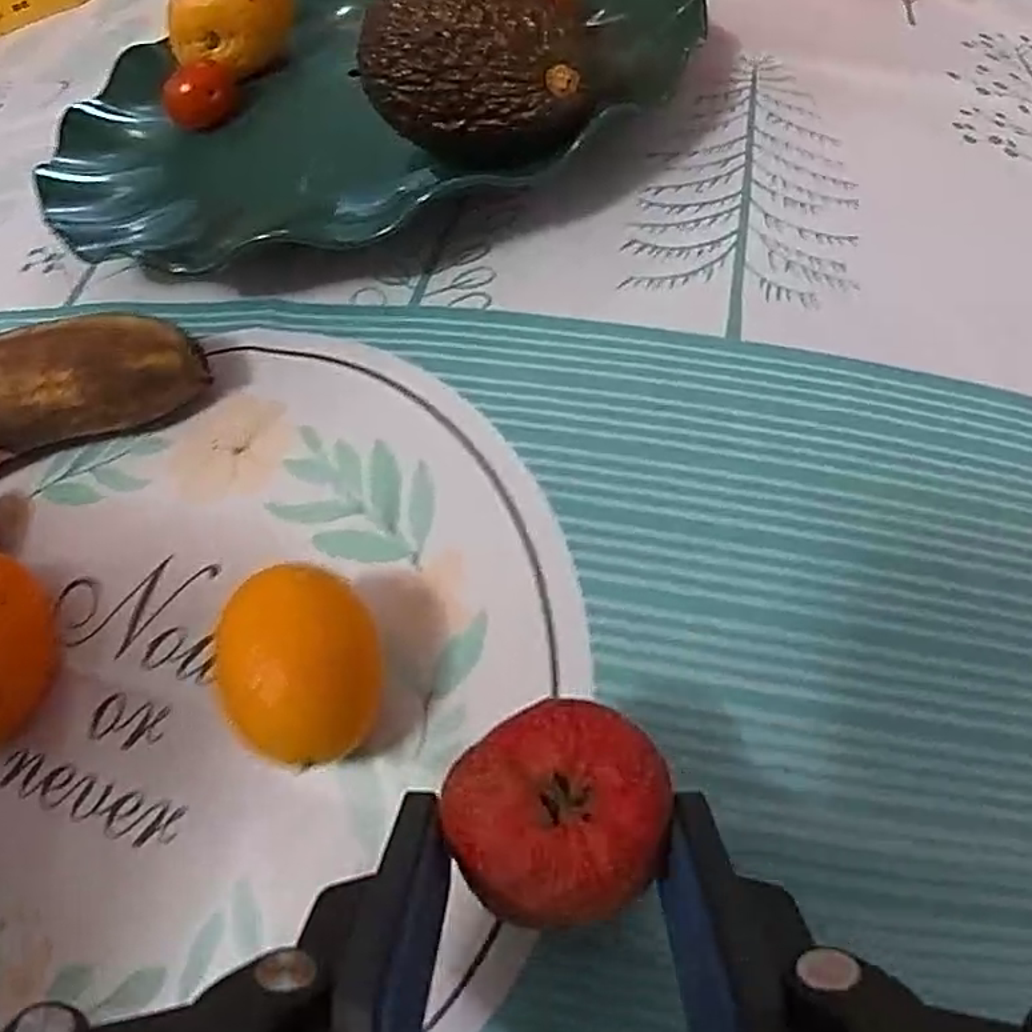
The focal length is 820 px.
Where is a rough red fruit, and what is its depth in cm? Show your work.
Location: (552, 814)
Endpoints: (470, 883), (653, 745)
Apparent span = √((653 - 470)² + (883 - 745)²) = 229 px
Real span ≈ 3.2 cm
Distance = focal length × real span / apparent span = 820 × 3.2 / 229 = 11.5 cm
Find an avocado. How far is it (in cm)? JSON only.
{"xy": [471, 55], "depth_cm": 17.1}
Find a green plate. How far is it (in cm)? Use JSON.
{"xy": [308, 170], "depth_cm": 22.2}
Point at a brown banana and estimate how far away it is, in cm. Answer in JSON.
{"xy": [19, 392], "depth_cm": 16.8}
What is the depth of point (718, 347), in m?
0.181
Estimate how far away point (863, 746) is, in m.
0.140
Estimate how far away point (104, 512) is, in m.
0.182
